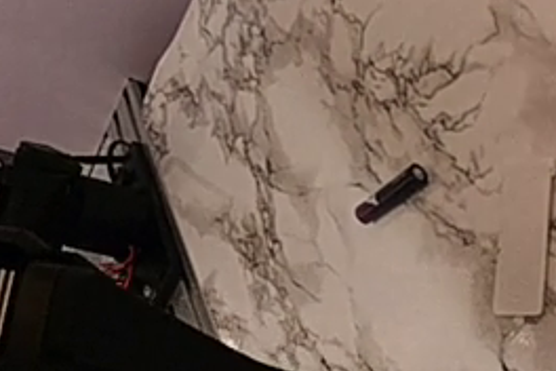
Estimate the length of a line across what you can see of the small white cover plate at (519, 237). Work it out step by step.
True span ≈ 5.6 cm
Opposite edges: (518, 318), (526, 177)
Span in the image = √((526 − 518)² + (318 − 177)²) = 141 px
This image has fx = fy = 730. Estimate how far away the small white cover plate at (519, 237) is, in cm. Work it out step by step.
Depth = focal length × true span ÷ span in the image = 730 × 5.6 ÷ 141 = 29.0 cm
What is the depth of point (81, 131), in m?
0.78
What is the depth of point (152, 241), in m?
0.57
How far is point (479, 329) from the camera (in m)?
0.28
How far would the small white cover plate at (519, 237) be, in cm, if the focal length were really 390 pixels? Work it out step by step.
Depth = focal length × true span ÷ span in the image = 390 × 5.6 ÷ 141 = 15.5 cm
